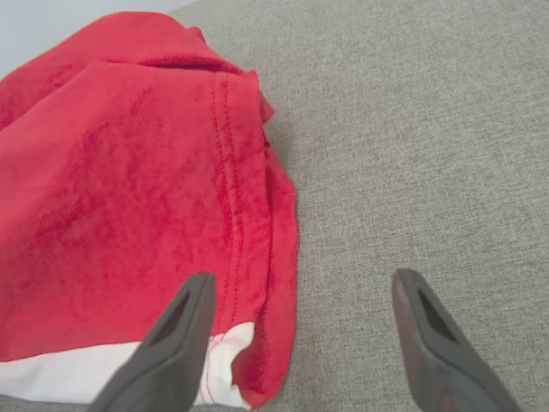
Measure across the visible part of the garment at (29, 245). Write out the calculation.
True span ~ 16.3 cm
Endpoints: (27, 63), (31, 399)
Span in the image = sqrt((31 - 27)**2 + (399 - 63)**2) = 336 px
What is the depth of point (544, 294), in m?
0.153
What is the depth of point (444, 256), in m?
0.171
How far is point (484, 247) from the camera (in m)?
0.168
